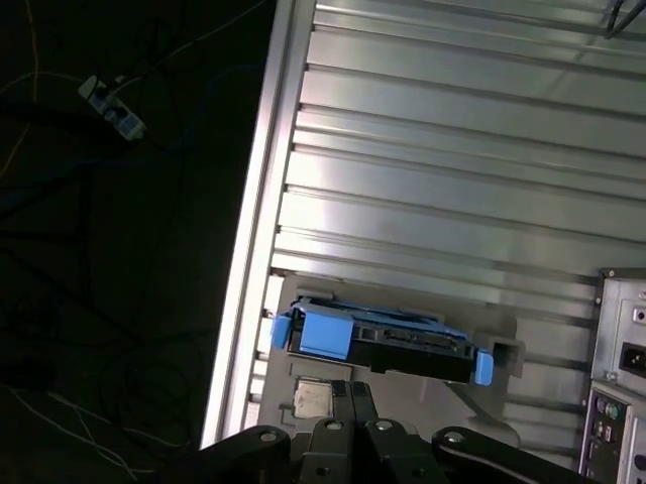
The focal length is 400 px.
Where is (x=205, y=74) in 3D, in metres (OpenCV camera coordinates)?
(-0.368, -0.543, 1.241)

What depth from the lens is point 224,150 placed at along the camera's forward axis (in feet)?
4.027

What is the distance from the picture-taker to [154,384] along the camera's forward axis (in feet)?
3.935

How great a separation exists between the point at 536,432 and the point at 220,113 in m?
1.169

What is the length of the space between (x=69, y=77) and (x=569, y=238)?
1433mm

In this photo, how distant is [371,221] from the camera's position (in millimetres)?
375

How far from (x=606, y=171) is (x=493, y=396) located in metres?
0.236

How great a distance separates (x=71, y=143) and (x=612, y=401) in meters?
1.417

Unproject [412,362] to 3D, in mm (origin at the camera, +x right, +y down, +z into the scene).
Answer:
(48, 62, 215)

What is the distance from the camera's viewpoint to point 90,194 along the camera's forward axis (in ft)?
3.991

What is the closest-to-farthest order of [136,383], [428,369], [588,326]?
[428,369]
[588,326]
[136,383]

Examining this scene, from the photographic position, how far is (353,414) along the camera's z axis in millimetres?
126

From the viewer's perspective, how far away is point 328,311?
0.239 metres

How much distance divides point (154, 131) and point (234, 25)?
42.0 cm

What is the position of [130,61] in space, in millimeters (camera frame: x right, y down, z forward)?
(-602, -584, 1237)

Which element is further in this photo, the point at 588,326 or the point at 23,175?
the point at 23,175

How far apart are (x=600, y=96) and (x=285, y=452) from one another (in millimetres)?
432

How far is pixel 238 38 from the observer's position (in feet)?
4.097

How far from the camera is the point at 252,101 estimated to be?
1.236m

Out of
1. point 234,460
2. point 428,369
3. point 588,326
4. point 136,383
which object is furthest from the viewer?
point 136,383

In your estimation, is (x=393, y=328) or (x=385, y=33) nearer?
(x=393, y=328)

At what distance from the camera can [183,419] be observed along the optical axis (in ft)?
3.918

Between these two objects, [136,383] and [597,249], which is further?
[136,383]
